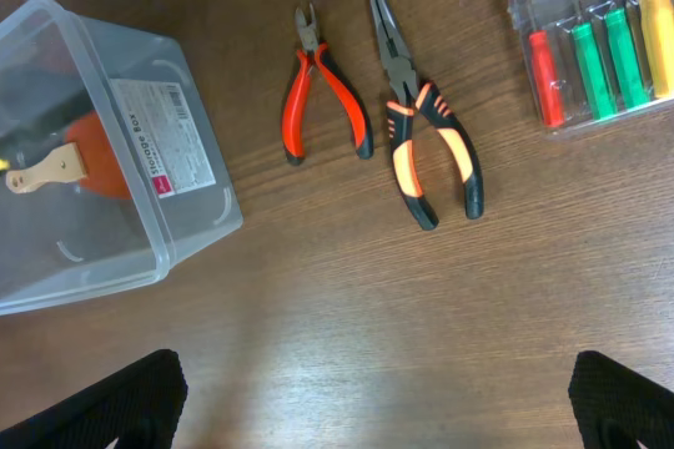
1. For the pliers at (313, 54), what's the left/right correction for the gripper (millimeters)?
From here, 44 mm left.
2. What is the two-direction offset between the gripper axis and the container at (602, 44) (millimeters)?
Move the gripper 121 mm right and 69 mm up.
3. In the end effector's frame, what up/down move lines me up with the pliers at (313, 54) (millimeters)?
The up/down offset of the pliers at (313, 54) from the tool axis, in gripper coordinates, is 62 mm up.
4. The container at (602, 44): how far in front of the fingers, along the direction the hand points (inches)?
6.5 in forward.
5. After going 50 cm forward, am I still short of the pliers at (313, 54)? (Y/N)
N
